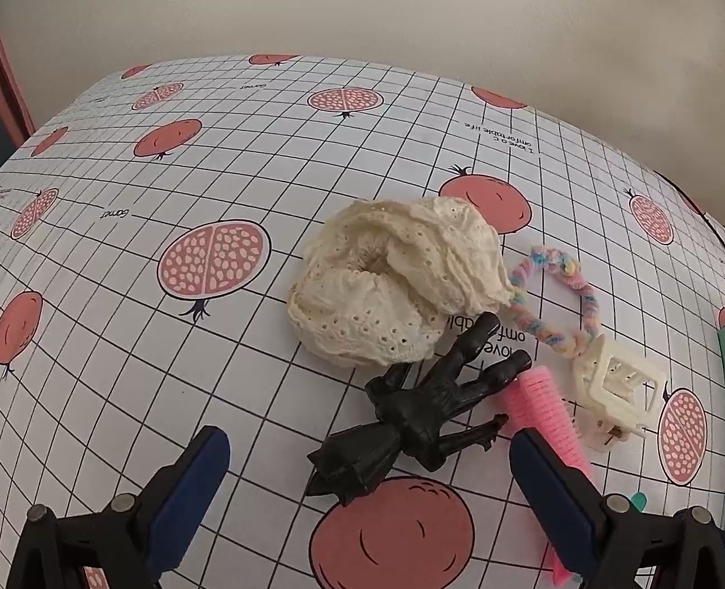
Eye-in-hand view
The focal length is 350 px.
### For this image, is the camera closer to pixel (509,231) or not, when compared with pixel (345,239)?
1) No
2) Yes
1) No

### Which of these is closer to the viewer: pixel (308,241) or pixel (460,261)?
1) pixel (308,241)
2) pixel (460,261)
2) pixel (460,261)

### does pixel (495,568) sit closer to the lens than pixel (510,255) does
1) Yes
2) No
1) Yes

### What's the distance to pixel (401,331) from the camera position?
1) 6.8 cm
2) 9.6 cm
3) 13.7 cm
3) 13.7 cm

